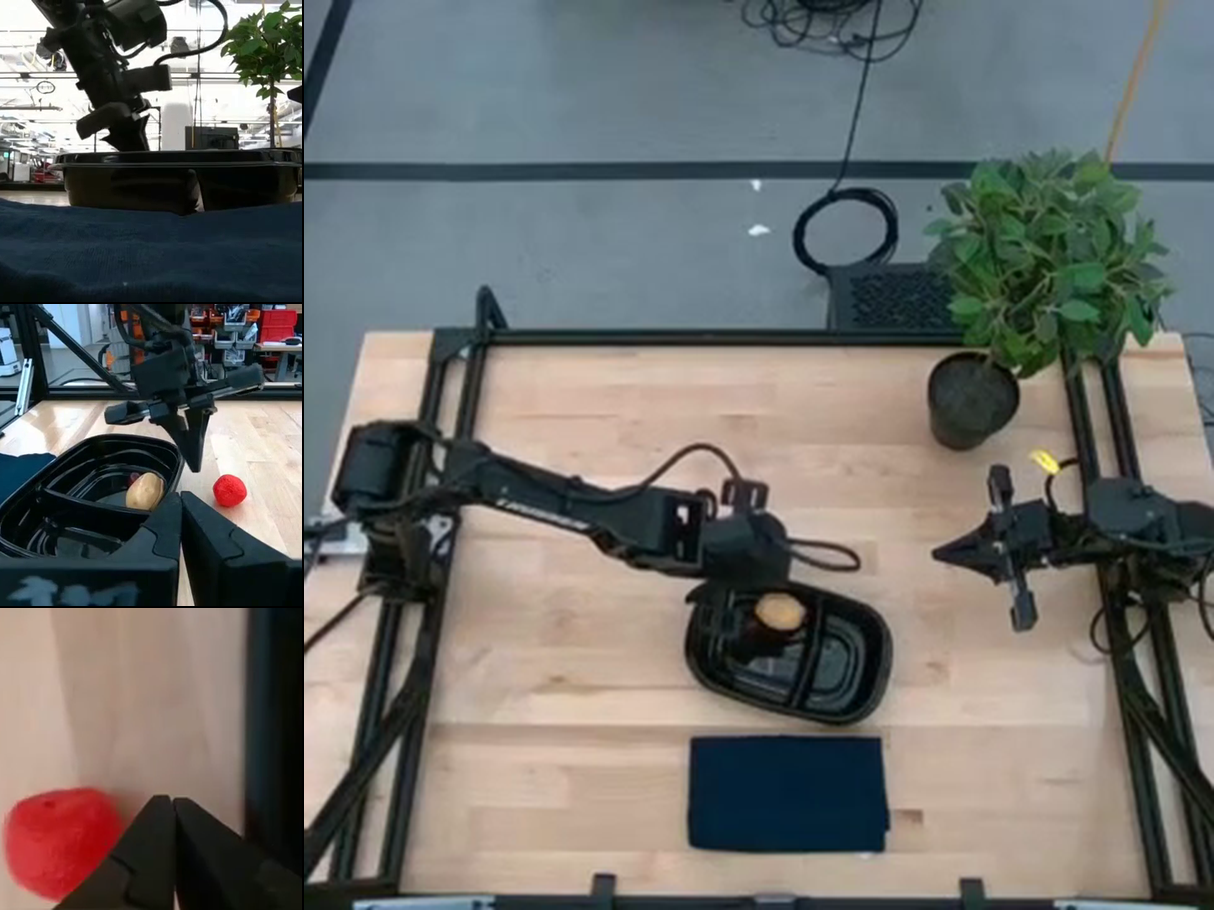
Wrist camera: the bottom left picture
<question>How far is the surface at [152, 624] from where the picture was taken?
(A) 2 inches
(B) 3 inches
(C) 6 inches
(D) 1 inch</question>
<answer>(C) 6 inches</answer>
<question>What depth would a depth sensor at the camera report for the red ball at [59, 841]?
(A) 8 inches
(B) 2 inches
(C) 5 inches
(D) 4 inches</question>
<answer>(C) 5 inches</answer>
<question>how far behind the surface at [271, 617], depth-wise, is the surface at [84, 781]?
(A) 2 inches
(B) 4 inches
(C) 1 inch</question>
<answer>(A) 2 inches</answer>
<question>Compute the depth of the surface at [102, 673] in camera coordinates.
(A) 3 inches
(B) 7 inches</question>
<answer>(B) 7 inches</answer>
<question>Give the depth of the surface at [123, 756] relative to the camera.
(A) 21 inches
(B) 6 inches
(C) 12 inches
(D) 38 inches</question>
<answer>(B) 6 inches</answer>
